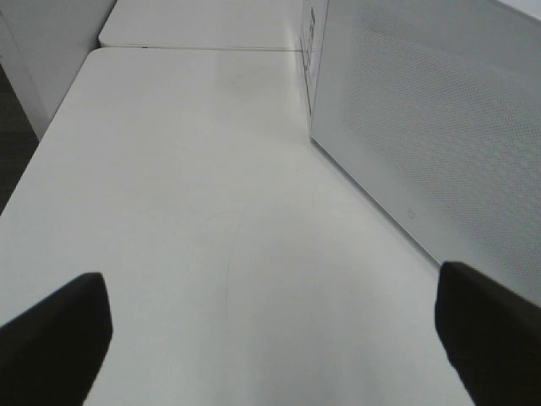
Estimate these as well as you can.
Along the viewing direction, how far away is the surface at 363,90?
Answer:
Its depth is about 0.411 m.
How far does the camera sit from the surface at 471,380?
Answer:
Looks like 0.104 m.
Find the distance between the surface at 345,72 and the camera.
Answer:
It's roughly 0.427 m from the lens.
Tell me how far into the scene the surface at 532,324 sits, measured from the camera.
Answer:
0.084 m or so.
distance from camera to the surface at 455,99?
Answer:
Its depth is about 0.320 m.
